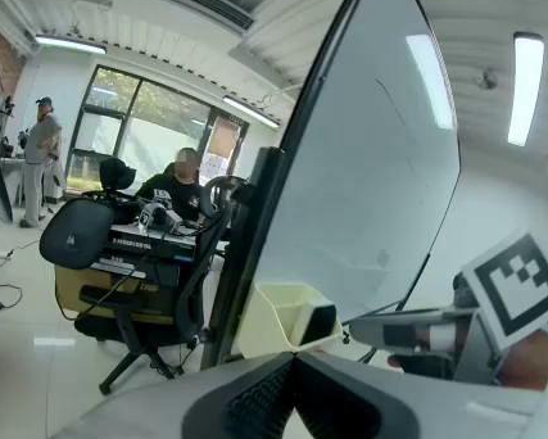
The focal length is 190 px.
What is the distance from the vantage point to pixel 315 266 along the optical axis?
1.063 feet

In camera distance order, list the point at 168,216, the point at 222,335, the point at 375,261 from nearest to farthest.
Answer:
the point at 222,335 < the point at 375,261 < the point at 168,216

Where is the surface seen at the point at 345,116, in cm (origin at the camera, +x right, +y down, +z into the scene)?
(10.0, -15.0, 25.6)

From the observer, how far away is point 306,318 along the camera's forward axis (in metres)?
0.233

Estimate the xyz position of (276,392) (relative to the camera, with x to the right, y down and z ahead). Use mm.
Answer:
(0, 79, 68)

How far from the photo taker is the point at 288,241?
0.271 m

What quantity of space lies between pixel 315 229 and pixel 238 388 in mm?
255

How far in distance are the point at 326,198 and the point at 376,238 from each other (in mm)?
229

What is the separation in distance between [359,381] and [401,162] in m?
0.453

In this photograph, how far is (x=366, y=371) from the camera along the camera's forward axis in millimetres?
63

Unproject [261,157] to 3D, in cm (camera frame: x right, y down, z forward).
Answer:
(-1.5, -7.0, 21.7)

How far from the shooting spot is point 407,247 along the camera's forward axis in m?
0.594

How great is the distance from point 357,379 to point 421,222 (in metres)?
0.749

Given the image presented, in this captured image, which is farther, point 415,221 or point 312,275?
point 415,221

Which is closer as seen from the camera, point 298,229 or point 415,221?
point 298,229

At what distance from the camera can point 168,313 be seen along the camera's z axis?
0.756m

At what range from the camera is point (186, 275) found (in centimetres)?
77.9

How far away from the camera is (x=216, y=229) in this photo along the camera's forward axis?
0.763 metres

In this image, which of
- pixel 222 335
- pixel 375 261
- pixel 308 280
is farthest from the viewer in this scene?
pixel 375 261

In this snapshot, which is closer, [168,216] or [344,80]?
[344,80]

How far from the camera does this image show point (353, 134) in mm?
274

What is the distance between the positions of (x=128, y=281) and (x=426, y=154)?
1.103 m

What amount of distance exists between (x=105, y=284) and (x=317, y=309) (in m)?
0.820
